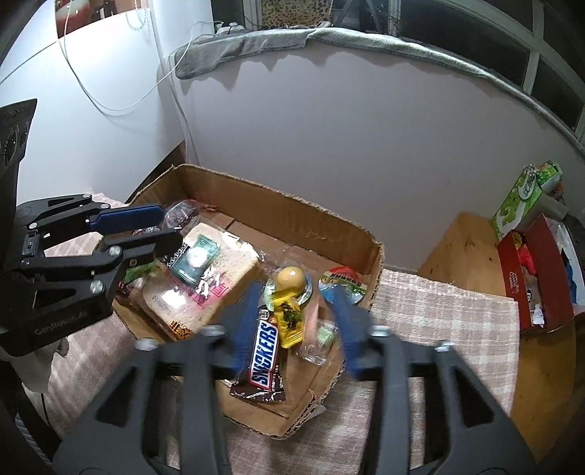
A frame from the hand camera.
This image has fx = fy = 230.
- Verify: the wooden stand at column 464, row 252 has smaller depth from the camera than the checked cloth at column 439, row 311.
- no
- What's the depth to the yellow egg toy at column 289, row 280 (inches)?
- 7.5 in
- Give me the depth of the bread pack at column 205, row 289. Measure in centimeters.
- 17.7 cm
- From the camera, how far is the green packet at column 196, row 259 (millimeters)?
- 187 mm
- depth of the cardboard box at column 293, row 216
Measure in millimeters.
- 212 mm
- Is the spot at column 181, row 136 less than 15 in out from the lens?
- no
